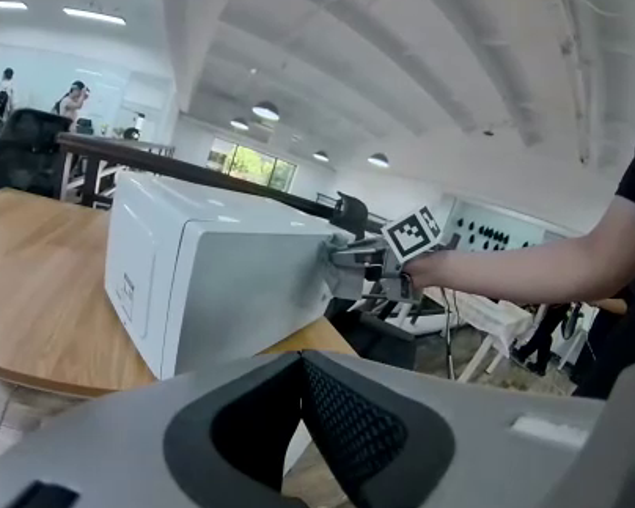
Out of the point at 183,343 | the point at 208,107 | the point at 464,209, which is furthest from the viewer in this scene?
the point at 464,209

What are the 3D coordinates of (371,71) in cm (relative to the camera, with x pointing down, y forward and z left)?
(-318.1, 346.7, -100.4)

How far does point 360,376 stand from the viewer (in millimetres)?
83

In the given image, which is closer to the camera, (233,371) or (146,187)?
(233,371)

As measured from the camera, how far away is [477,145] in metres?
4.551

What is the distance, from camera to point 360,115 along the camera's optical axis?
512.2 centimetres

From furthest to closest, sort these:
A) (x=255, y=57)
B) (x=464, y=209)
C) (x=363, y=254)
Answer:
(x=464, y=209) → (x=255, y=57) → (x=363, y=254)

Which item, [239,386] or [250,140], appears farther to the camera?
[250,140]

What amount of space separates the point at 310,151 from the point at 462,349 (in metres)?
5.180

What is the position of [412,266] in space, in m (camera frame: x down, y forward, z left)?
(0.022, 0.384, -0.157)

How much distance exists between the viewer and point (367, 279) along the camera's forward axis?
465 mm

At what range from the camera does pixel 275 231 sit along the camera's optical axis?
0.320m

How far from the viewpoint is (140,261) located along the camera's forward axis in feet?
0.923

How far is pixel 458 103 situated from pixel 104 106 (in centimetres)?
679.4

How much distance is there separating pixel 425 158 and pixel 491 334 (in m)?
5.145

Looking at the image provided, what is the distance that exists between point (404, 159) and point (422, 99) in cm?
177.6

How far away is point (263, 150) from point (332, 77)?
2.374 m

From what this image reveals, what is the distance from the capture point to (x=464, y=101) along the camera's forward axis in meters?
3.542

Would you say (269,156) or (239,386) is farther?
(269,156)

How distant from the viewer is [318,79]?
4006 mm

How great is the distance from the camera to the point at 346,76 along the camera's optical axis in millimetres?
3749

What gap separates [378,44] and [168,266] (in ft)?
13.668

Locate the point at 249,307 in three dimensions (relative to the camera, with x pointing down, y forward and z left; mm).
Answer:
(80, 341, 100)
